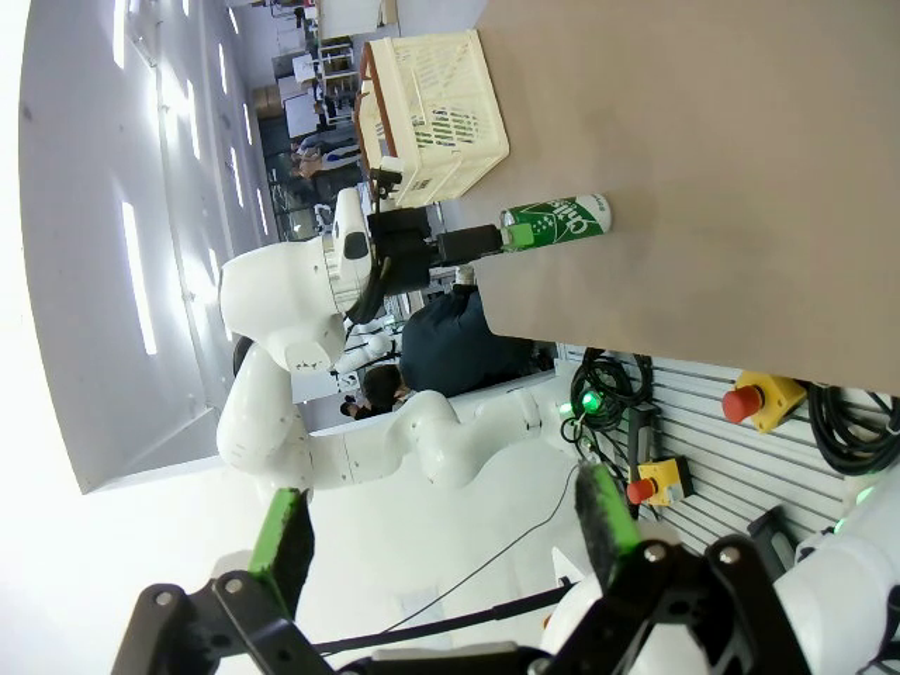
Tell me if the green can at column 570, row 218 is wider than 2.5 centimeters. yes
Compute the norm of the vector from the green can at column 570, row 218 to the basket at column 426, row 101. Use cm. 37.7 centimeters
